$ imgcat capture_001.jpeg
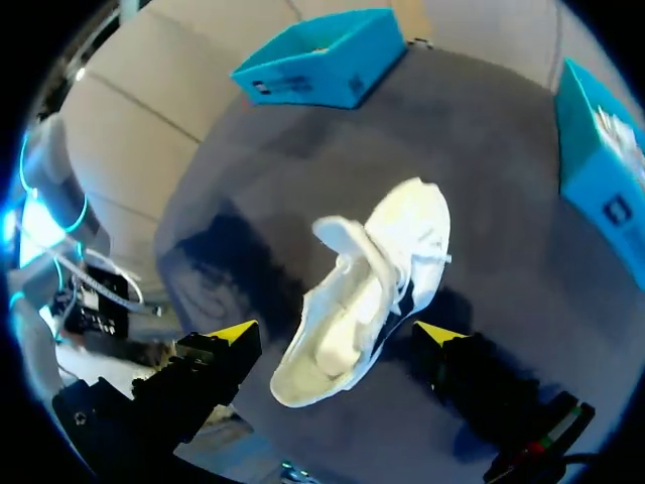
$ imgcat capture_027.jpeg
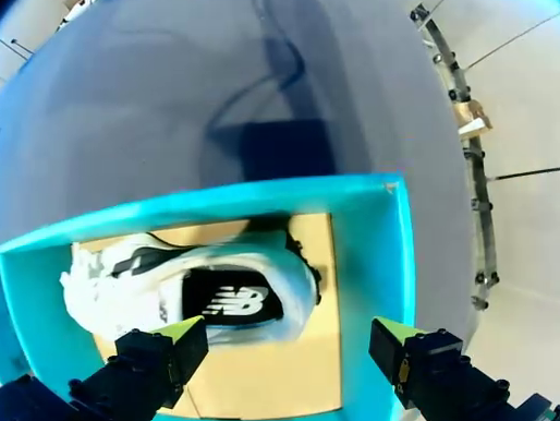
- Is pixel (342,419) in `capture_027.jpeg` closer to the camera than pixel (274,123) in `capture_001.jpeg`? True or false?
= true
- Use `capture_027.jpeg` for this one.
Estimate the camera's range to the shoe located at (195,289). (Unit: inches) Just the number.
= 7.8
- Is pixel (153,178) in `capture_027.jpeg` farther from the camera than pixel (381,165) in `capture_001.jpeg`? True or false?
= false
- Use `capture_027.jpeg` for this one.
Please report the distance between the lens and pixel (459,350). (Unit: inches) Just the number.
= 2.1
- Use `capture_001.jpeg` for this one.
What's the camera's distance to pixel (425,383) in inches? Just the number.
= 8.5
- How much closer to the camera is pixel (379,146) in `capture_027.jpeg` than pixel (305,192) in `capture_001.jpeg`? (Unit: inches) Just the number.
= 3.6
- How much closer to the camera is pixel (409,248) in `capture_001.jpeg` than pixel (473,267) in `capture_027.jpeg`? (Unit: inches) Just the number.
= 3.3
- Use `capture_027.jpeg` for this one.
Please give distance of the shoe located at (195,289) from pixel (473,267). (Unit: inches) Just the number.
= 15.3
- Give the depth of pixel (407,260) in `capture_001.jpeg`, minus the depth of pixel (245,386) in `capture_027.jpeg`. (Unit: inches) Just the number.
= -2.0
